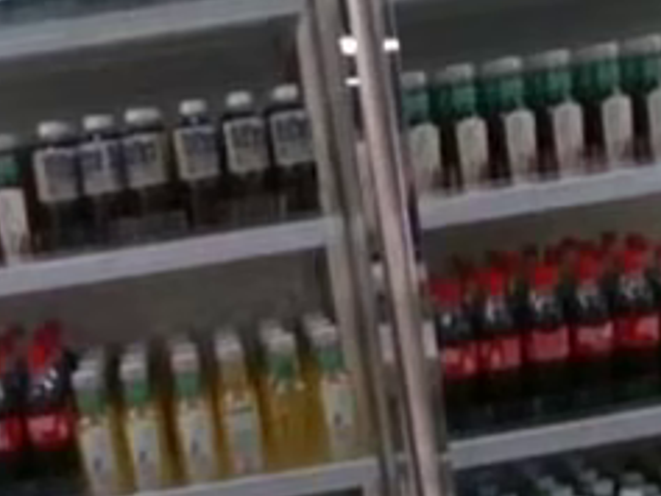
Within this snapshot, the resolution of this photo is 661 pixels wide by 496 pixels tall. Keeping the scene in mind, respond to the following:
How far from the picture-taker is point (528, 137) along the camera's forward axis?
56.17 inches

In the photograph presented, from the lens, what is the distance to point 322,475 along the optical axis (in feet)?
4.33

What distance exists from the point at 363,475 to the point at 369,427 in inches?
2.73

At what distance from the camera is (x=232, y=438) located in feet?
4.36

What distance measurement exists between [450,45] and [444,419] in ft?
2.22

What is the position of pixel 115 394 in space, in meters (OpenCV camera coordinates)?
(-0.323, 0.219, 1.340)

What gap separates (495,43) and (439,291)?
52.6 centimetres

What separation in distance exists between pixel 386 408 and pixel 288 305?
0.42 meters

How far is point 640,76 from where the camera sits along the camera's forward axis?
1465 mm

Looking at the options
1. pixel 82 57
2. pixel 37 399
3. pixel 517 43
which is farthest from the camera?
pixel 517 43

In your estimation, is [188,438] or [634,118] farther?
[634,118]

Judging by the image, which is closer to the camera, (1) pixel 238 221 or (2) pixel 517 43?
(1) pixel 238 221

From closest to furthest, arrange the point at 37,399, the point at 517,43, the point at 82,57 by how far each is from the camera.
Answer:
the point at 37,399, the point at 82,57, the point at 517,43

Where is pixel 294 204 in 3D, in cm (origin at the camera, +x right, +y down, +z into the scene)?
(-5.9, -6.2, 139.9)

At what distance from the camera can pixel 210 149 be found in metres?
1.36

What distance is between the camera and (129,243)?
1.35m

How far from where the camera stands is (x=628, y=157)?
146.2 centimetres

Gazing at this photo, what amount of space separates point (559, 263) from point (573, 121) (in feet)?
0.77

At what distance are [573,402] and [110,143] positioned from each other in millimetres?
795

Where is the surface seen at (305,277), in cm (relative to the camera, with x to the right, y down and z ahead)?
(-5.1, 5.6, 167.9)

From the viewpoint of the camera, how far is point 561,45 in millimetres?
1734

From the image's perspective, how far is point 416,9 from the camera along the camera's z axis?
1601mm

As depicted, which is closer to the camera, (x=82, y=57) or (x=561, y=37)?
(x=82, y=57)
